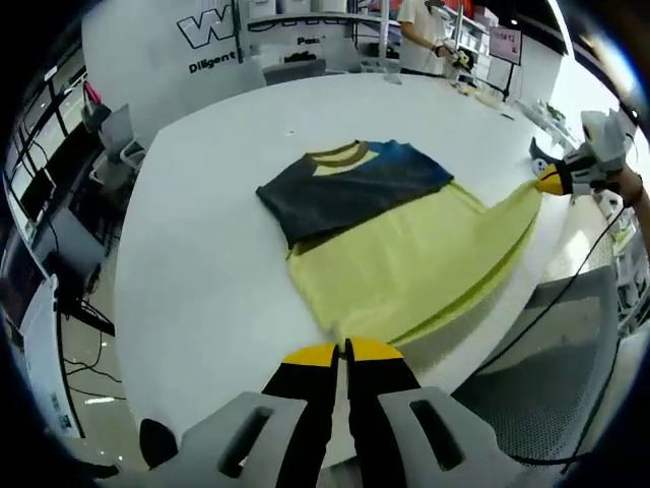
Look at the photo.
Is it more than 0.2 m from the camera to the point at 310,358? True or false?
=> False
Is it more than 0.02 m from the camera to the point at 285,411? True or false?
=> True
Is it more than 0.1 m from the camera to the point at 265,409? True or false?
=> False
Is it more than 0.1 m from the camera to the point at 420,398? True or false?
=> False
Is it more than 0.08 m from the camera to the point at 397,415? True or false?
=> False
